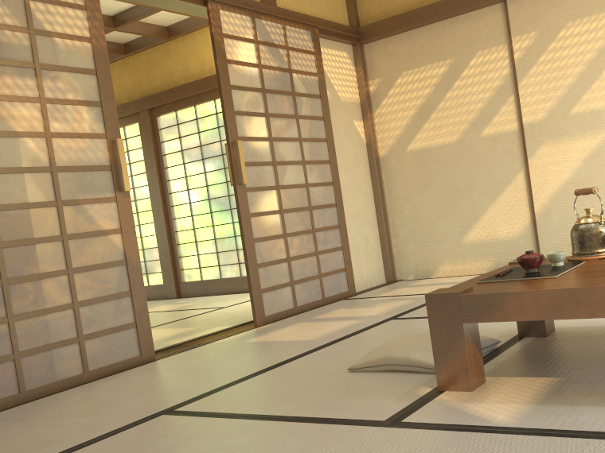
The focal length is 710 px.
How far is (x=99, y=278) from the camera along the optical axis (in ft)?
12.7

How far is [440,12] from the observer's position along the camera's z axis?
6044 millimetres

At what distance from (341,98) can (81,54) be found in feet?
9.27

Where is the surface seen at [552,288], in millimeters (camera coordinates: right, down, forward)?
(800, 198, 2240)

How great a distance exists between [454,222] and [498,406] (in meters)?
4.16

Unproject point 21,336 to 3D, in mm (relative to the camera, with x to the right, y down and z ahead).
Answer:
(-1372, 540, 3471)

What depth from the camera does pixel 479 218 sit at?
610 cm

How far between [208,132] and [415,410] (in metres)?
5.95

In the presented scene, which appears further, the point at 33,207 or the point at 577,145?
the point at 577,145

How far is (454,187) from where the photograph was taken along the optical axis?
6210 mm

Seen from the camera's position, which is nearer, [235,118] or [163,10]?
[235,118]

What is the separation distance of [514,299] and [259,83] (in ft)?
11.0

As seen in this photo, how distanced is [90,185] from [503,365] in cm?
240

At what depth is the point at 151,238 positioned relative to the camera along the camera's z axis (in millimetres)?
8520

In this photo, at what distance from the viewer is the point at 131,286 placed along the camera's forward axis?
13.2 feet

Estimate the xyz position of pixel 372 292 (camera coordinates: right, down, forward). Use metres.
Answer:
(0.59, 0.55, 5.90)

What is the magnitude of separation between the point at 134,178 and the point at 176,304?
1.95 m

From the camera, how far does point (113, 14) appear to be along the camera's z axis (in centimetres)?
728

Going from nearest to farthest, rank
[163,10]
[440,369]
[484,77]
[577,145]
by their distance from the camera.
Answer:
[440,369], [577,145], [484,77], [163,10]

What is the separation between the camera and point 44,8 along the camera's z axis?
12.5 ft

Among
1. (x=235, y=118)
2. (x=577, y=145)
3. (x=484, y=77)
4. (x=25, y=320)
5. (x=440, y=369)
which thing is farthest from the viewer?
(x=484, y=77)

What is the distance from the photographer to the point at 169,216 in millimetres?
8255

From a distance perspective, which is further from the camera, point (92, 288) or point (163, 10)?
point (163, 10)
